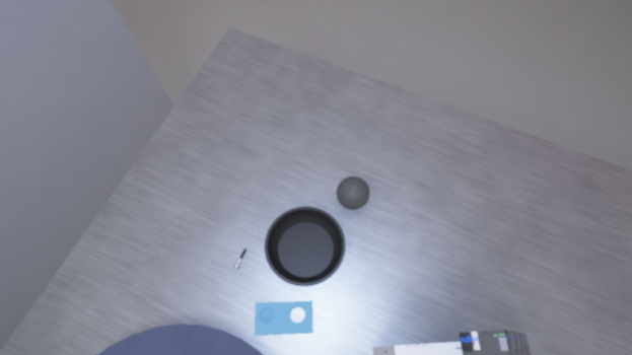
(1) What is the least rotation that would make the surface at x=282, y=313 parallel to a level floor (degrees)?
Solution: 0°
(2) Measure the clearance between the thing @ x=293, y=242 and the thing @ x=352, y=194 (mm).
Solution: 21 mm
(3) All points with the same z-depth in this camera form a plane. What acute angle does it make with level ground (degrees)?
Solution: 24°
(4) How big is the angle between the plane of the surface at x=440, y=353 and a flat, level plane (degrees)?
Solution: 0°
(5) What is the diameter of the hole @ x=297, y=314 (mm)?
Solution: 16 mm
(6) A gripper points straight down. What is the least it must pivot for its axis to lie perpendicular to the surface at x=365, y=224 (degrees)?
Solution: 0°
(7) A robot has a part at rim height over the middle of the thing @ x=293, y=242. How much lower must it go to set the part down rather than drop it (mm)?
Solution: 20 mm
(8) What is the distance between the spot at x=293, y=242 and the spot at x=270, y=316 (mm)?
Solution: 85 mm
